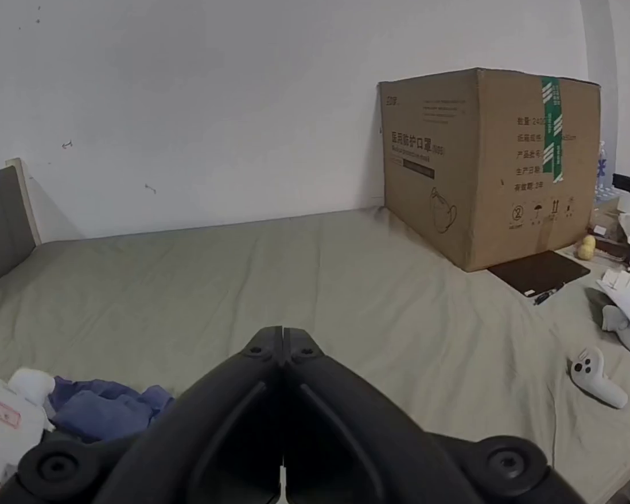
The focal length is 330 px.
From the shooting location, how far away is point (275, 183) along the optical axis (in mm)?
1208

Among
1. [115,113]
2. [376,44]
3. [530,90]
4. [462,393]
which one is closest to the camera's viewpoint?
[462,393]

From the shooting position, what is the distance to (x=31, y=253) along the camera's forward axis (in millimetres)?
1003

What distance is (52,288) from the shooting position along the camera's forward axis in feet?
2.45

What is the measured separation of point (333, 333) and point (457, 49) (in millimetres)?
1248

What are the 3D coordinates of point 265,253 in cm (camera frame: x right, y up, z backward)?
(-14.5, -0.5, -95.4)

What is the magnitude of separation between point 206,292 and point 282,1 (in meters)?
1.02

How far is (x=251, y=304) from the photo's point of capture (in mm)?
709

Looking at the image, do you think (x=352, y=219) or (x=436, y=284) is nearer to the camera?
(x=436, y=284)

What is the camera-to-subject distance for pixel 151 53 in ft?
2.99

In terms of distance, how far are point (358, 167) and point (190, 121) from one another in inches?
26.45

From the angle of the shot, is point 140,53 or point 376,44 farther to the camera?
point 376,44

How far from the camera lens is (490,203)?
2.370ft

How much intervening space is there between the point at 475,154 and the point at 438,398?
52.7 cm

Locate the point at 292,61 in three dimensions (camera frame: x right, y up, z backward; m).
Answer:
(-0.068, 0.682, -1.032)

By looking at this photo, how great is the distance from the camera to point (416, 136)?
0.94 m

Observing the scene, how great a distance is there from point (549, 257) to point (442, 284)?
1.250ft

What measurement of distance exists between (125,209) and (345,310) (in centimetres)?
96.0

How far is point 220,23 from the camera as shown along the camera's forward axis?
3.020 ft

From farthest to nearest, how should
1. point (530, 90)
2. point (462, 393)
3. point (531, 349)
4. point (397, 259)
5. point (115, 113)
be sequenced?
point (115, 113) → point (397, 259) → point (530, 90) → point (531, 349) → point (462, 393)

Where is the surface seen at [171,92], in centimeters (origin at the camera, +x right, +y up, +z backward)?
(-51.3, 56.4, -98.9)

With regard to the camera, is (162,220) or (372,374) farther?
(162,220)

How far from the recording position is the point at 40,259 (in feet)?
3.03
